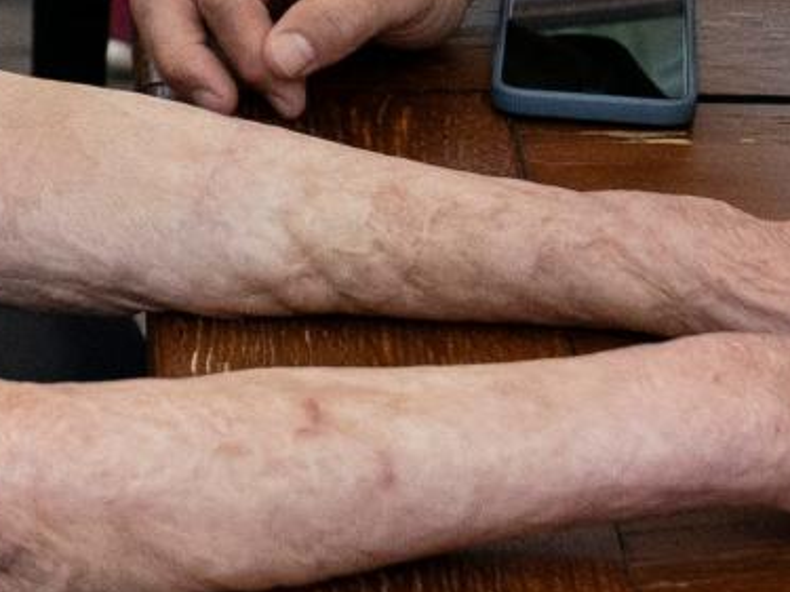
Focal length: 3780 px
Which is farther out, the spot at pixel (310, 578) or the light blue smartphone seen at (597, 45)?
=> The light blue smartphone seen at (597, 45).
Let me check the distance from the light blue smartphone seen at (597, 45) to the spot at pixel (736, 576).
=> 0.32 metres.
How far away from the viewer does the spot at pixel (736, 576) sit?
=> 1.17 metres.
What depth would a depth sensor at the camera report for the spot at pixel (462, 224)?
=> 1.28 metres.
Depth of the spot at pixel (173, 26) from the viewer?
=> 1.38 metres.
